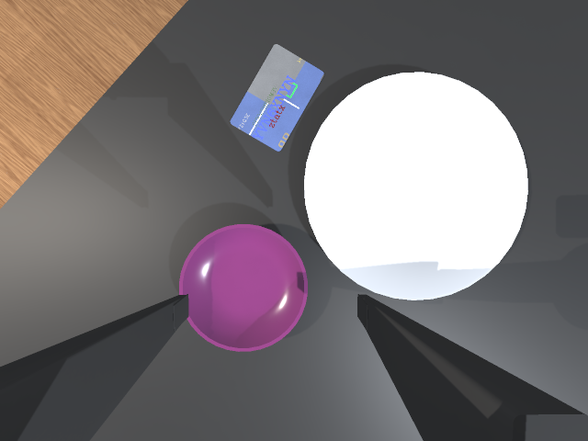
Measured left/right from the fingertips, the plate at [415, 186] sits 12.8 cm to the right.
For the TCP to aim directly at the spot at pixel [154, 237], the required in-plane correction is 11.6 cm to the left and 3.2 cm up.
Getting the TCP in line with the spot at pixel [445, 136] takes 15.5 cm to the right and 12.7 cm up.
Seen from the wrist camera, the plate at [415, 186] sits off the gripper axis vertically, at 8.0 cm up.
In the plane normal to the approach direction, the tool must move to align with the spot at pixel [96, 130] by 16.8 cm to the left and 13.0 cm up.
The distance separating the card from the fingertips is 17.9 cm.
The remaining forward travel before the fingers are even with the bowl at [243, 288] is 6.7 cm.
